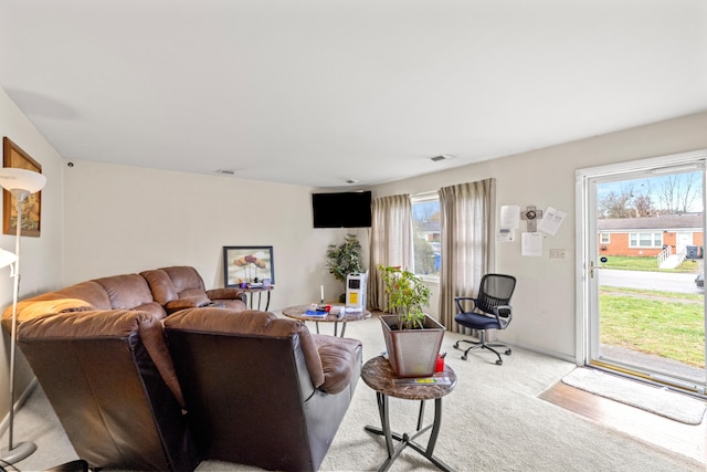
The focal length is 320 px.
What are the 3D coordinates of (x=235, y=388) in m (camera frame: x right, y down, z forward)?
(-0.59, 0.76, 1.59)

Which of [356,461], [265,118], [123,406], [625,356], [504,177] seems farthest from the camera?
[504,177]

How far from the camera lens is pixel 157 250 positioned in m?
4.60

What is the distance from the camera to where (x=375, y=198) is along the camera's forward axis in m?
6.02

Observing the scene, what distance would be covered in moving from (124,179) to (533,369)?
18.2ft

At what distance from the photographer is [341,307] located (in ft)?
12.1

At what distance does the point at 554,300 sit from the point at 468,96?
100 inches

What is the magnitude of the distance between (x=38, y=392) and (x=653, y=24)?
493 centimetres

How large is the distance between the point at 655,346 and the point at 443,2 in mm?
3821

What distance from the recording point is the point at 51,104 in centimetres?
242

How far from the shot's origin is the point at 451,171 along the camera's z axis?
4676 mm

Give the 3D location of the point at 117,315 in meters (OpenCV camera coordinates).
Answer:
(-1.10, 0.37, 1.48)

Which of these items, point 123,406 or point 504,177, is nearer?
point 123,406

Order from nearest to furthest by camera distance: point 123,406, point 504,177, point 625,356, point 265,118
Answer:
point 123,406 → point 265,118 → point 625,356 → point 504,177

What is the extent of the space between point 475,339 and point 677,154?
110 inches

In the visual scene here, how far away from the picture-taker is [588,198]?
3.36 meters

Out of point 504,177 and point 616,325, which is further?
point 504,177

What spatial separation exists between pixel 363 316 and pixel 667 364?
2947 mm

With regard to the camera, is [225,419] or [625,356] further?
[625,356]

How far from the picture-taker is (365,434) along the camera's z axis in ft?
6.98

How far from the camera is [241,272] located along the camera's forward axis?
207 inches

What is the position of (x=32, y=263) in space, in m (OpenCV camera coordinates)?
(-2.90, 0.25, 2.87)

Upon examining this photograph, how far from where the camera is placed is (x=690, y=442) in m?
2.07
